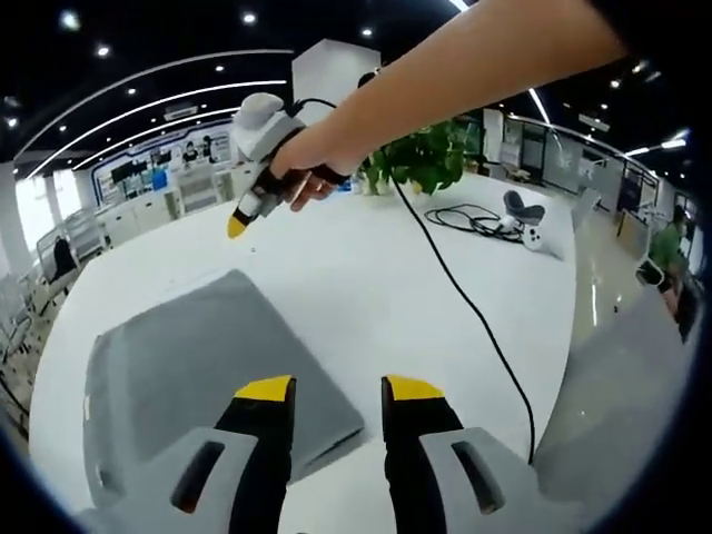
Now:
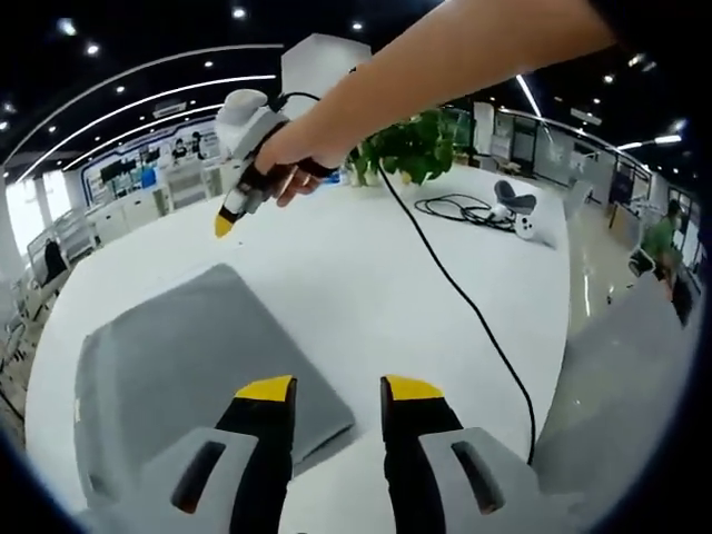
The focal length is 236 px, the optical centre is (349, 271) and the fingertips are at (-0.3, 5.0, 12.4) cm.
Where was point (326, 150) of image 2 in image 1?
[340, 157]
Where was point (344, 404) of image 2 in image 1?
[354, 408]
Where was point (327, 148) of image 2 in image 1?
[341, 155]
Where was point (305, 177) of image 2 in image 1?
[318, 183]
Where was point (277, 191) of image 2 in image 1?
[290, 196]
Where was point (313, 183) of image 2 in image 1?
[326, 188]
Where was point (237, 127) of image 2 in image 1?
[253, 131]
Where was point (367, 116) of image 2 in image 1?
[383, 125]
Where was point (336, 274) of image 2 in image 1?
[348, 282]
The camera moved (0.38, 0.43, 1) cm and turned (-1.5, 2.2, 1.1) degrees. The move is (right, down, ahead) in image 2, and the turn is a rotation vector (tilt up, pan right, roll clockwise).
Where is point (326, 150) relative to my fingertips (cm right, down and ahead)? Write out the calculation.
Same point in image 1: (340, 157)
Lens distortion: small
With the camera's turn undone = (340, 157) rotated by (1.5, -2.2, -1.1) degrees = (328, 149)
Disparity in x = 328 - 326 = 2 px, too small to triangulate
Depth: about 20.8 cm
Right of the camera: about -2.2 cm
Down from the camera: about -11.8 cm
From the fingertips = (right, down, depth) - fingertips = (-2.2, -11.8, 20.8) - (-0.3, 5.0, 12.4) = (-1.9, -16.8, 8.4) cm
Between the fingers? no
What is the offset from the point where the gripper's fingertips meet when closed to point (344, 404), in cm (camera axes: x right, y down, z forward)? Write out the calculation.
Same point in image 1: (354, 408)
Lens distortion: too large to triangulate
Depth: about 19.5 cm
Right of the camera: about -0.5 cm
Down from the camera: about 12.3 cm
From the fingertips = (right, down, depth) - fingertips = (-0.5, 12.3, 19.5) - (-0.3, 5.0, 12.4) = (-0.2, 7.3, 7.1) cm
Between the fingers? no
